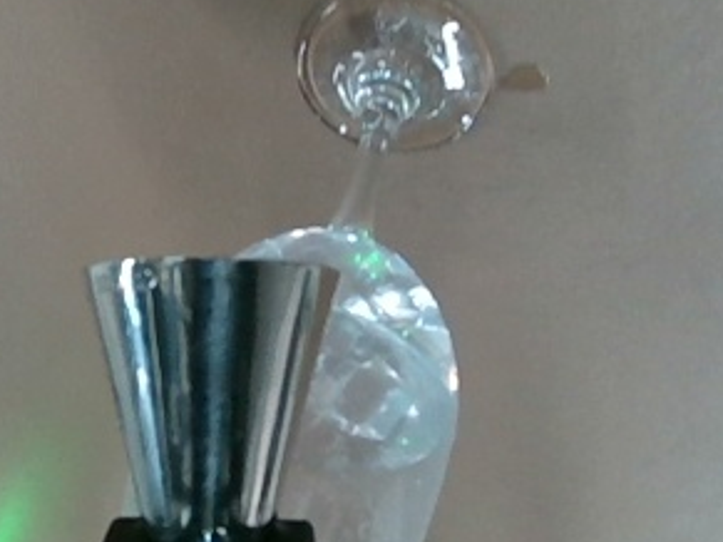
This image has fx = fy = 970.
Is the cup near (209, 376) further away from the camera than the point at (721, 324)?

no

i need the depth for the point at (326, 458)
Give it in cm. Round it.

Its depth is about 24 cm.

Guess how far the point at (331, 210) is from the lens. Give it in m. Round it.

Close to 0.40 m.

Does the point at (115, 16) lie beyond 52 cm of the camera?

no

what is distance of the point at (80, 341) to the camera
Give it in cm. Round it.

Maybe 51 cm.

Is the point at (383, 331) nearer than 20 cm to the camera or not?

no

